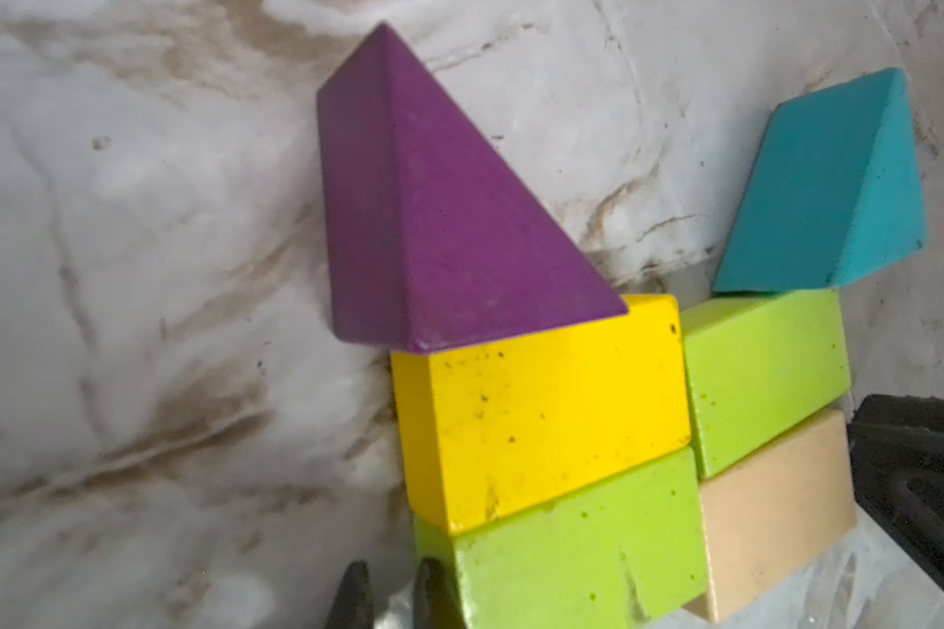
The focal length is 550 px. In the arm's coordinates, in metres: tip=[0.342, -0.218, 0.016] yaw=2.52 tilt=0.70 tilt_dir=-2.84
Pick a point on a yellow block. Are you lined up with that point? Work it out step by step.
Yellow block: at (540, 412)
Spot straight below the gripper: (381, 578)
Gap right in the picture ≈ 0.023 m
Gap up in the picture ≈ 0.029 m
Picture right, in the arm's axes = (cos(yaw), sin(yaw)) = (cos(2.52), sin(2.52)) = (-0.813, 0.582)
Picture up, in the arm's axes = (-sin(yaw), cos(yaw)) = (-0.582, -0.813)
Move = gap right × picture right + gap up × picture up = 0.023 × (-0.813, 0.582) + 0.029 × (-0.582, -0.813) = (-0.036, -0.010) m
Goal = tip + move = (0.342, -0.218) + (-0.036, -0.010) = (0.306, -0.228) m
Length of the move = √((-0.036)² + (-0.010)²) = 0.037 m
Lined up (within 0.02 m)? 0.037 ≥ 0.02, so no
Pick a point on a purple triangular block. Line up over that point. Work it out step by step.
Purple triangular block: at (433, 211)
Spot straight below the gripper: (381, 578)
Gap right in the picture ≈ -0.008 m, ignoring height (the point only appears right of the landing spot because of the viewpoint)
Gap up in the picture ≈ 0.057 m
Picture right, in the arm's axes = (cos(yaw), sin(yaw)) = (cos(2.52), sin(2.52)) = (-0.813, 0.582)
Picture up, in the arm's axes = (-sin(yaw), cos(yaw)) = (-0.582, -0.813)
Move = gap right × picture right + gap up × picture up = -0.008 × (-0.813, 0.582) + 0.057 × (-0.582, -0.813) = (-0.027, -0.051) m
Goal = tip + move = (0.342, -0.218) + (-0.027, -0.051) = (0.315, -0.269) m
Length of the move = √((-0.027)² + (-0.051)²) = 0.058 m
Lined up before the move (within 0.02 m)? 0.058 ≥ 0.02, so no
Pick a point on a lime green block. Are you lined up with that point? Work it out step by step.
Lime green block: at (574, 574)
Spot straight below the gripper: (381, 578)
Gap right in the picture ≈ 0.032 m
Gap up in the picture ≈ 0.001 m
Picture right, in the arm's axes = (cos(yaw), sin(yaw)) = (cos(2.52), sin(2.52)) = (-0.813, 0.582)
Picture up, in the arm's axes = (-sin(yaw), cos(yaw)) = (-0.582, -0.813)
Move = gap right × picture right + gap up × picture up = 0.032 × (-0.813, 0.582) + 0.001 × (-0.582, -0.813) = (-0.027, 0.018) m
Goal = tip + move = (0.342, -0.218) + (-0.027, 0.018) = (0.315, -0.200) m
Length of the move = √((-0.027)² + 0.018²) = 0.032 m
Lined up (within 0.02 m)? 0.032 ≥ 0.02, so no
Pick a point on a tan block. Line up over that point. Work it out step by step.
Tan block: at (780, 515)
Spot straight below the gripper: (381, 578)
Gap right in the picture ≈ 0.095 m
Gap up in the picture ≈ 0.002 m
Picture right, in the arm's axes = (cos(yaw), sin(yaw)) = (cos(2.52), sin(2.52)) = (-0.813, 0.582)
Picture up, in the arm's axes = (-sin(yaw), cos(yaw)) = (-0.582, -0.813)
Move = gap right × picture right + gap up × picture up = 0.095 × (-0.813, 0.582) + 0.002 × (-0.582, -0.813) = (-0.078, 0.054) m
Goal = tip + move = (0.342, -0.218) + (-0.078, 0.054) = (0.264, -0.164) m
Length of the move = √((-0.078)² + 0.054²) = 0.095 m
Lined up before the move (within 0.02 m)? 0.095 ≥ 0.02, so no
